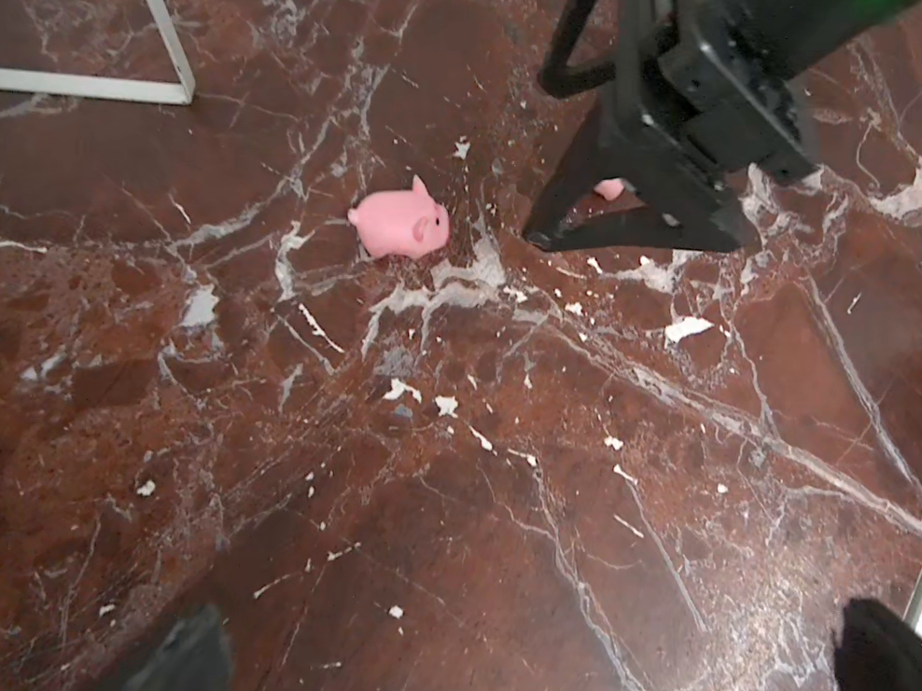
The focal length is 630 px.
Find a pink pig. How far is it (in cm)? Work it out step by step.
Position in the image: (402, 221)
Opposite edges: (360, 240), (442, 206)
Apparent size = √((442 - 360)² + (240 - 206)²) = 89 px
Actual size ≈ 4.3 cm
Distance = focal length · actual size / apparent size = 630 · 4.3 / 89 = 30.4 cm
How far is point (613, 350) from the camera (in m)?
0.33
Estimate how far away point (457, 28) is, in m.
0.41
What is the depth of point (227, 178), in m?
0.33
